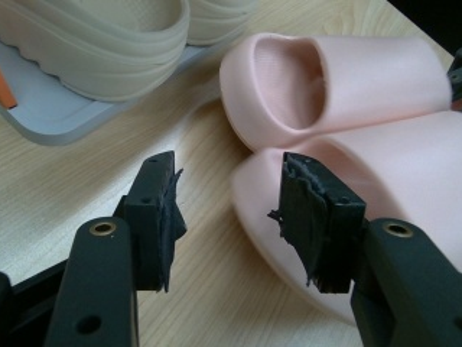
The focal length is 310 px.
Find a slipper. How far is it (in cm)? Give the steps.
Pixel: (309, 86)
Edges: (224, 101), (434, 52)
Apparent size = √((434 - 224)² + (101 - 52)²) = 216 px
True size ≈ 14.4 cm
Distance = focal length × true size / apparent size = 310 × 14.4 / 216 = 20.7 cm
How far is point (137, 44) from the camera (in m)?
0.168
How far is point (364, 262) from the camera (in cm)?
7.4
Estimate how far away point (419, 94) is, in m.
0.195
